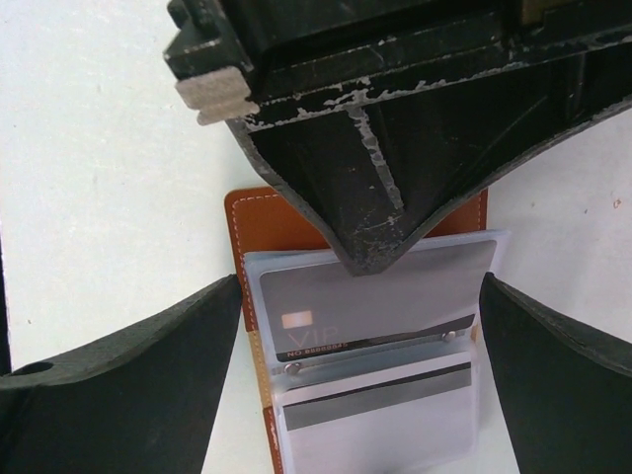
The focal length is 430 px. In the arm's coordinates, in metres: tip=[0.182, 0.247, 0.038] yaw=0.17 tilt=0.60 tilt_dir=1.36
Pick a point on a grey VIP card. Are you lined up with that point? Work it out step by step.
Grey VIP card: at (337, 311)
Where the gripper would land if lowered straight down: (340, 254)
Offset right in the picture ≈ -0.004 m
Offset up in the picture ≈ -0.020 m
Picture right, in the arm's axes = (cos(yaw), sin(yaw)) = (cos(0.17), sin(0.17)) = (0.986, 0.169)
Picture up, in the arm's axes = (-sin(yaw), cos(yaw)) = (-0.169, 0.986)
Move = offset right × picture right + offset up × picture up = -0.004 × (0.986, 0.169) + (-0.020) × (-0.169, 0.986) = (-0.001, -0.020) m
Goal = tip + move = (0.182, 0.247) + (-0.001, -0.020) = (0.181, 0.227) m
Distance to move = √((-0.001)² + (-0.020)²) = 0.02002 m
Lined up (within 0.02 m)? 0.02002 ≥ 0.02, so no
